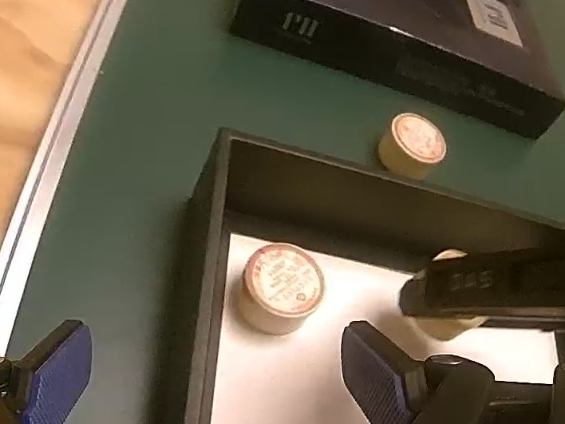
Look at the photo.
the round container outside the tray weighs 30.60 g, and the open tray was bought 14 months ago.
Query: Determine whether the tin @ 281,287 is wider than 20mm. Answer in JSON.
Result: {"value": true}
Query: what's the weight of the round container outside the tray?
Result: 30.60 g
Query: Checking: how far is the tin @ 281,287 from the box @ 201,250 in mm? Answer in JSON.
Result: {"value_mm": 52}
Query: So how far away from us is the box @ 201,250 in this picture in mm? Answer in JSON.
Result: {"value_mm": 251}
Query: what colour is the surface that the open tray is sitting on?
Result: the surface under the tray is dark green.
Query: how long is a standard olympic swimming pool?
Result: an olympic swimming pool is 50 metres long.
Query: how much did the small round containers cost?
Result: can't tell from the photo
Query: What's the distance from my viewpoint to the tin @ 281,287 in mm? Answer in JSON.
Result: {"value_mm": 281}
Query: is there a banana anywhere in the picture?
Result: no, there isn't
